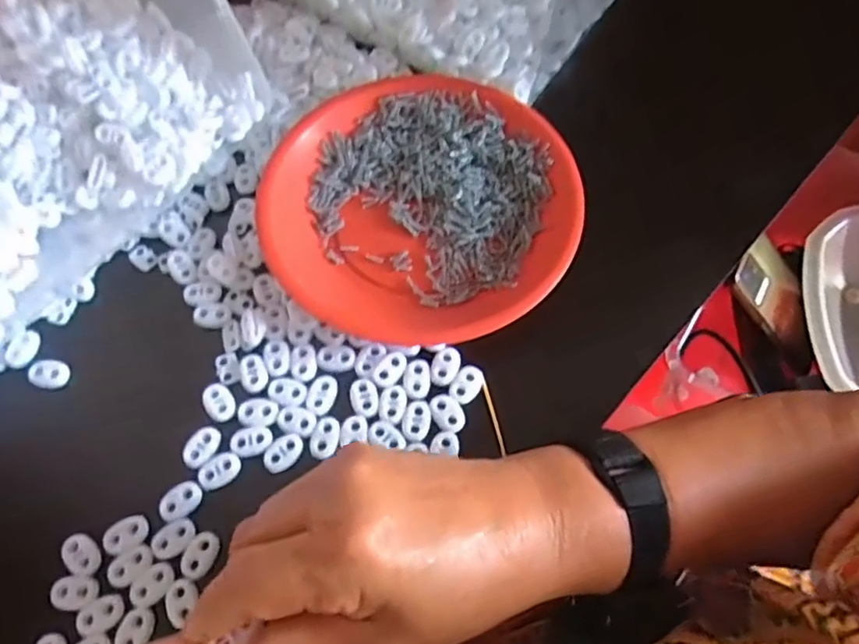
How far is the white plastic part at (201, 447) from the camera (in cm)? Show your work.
Edges: (218, 430), (184, 463)
Actual size ≈ 2.6 cm
Size in pixels = sqrt((218 - 184)^2 + (463 - 430)^2) = 47 px
Focal length ≈ 620 px
Distance from the camera = focal length * actual size / size in pixels = 620 * 2.6 / 47 = 34.3 cm
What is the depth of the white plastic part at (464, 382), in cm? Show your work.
Edges: (479, 369), (455, 399)
Actual size ≈ 2.2 cm
Size in pixels = sqrt((479 - 455)^2 + (399 - 369)^2) = 38 px
Distance from the camera = focal length * actual size / size in pixels = 620 * 2.2 / 38 = 35.9 cm
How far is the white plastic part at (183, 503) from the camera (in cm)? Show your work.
Edges: (160, 517), (199, 486)
Actual size ≈ 2.6 cm
Size in pixels = sqrt((199 - 160)^2 + (517 - 486)^2) = 50 px
Distance from the camera = focal length * actual size / size in pixels = 620 * 2.6 / 50 = 32.2 cm
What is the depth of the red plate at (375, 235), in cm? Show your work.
Edges: (255, 210), (586, 210)
Actual size ≈ 20.8 cm
Size in pixels = 586 - 255 = 331 px
Distance from the camera = focal length * actual size / size in pixels = 620 * 20.8 / 331 = 39.0 cm
